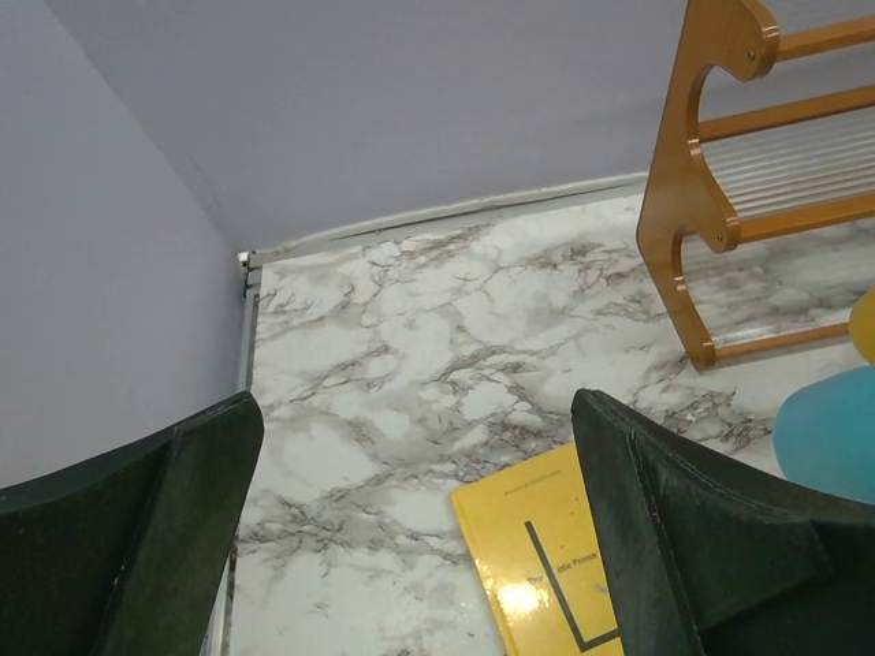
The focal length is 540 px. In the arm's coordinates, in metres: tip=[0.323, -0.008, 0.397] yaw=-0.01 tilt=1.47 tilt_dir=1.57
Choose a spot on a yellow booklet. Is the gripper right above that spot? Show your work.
Yellow booklet: at (524, 515)
Spot straight below the gripper: (496, 597)
Gap right in the image: about 0.029 m
Gap up in the image: about 0.066 m
Image right, in the arm's axes = (cos(yaw), sin(yaw)) = (cos(-0.01), sin(-0.01)) = (1.000, -0.010)
Image up, in the arm's axes = (-sin(yaw), cos(yaw)) = (0.010, 1.000)
Move = gap right * image right + gap up * image up = 0.029 * (1.000, -0.010) + 0.066 * (0.010, 1.000) = (0.030, 0.066) m
Goal = tip + move = (0.323, -0.008) + (0.030, 0.066) = (0.353, 0.058) m
Length of the move = sqrt(0.030^2 + 0.066^2) = 0.072 m
Lined up (within 0.02 m)? 0.072 >= 0.02, so no
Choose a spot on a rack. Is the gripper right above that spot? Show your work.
Rack: at (712, 190)
Spot straight below the gripper: (496, 597)
Gap right in the image: about 0.210 m
Gap up in the image: about 0.278 m
Image right, in the arm's axes = (cos(yaw), sin(yaw)) = (cos(-0.01), sin(-0.01)) = (1.000, -0.010)
Image up, in the arm's axes = (-sin(yaw), cos(yaw)) = (0.010, 1.000)
Move = gap right * image right + gap up * image up = 0.210 * (1.000, -0.010) + 0.278 * (0.010, 1.000) = (0.213, 0.276) m
Goal = tip + move = (0.323, -0.008) + (0.213, 0.276) = (0.536, 0.268) m
Length of the move = sqrt(0.213^2 + 0.276^2) = 0.349 m
Lined up (within 0.02 m)? 0.349 >= 0.02, so no
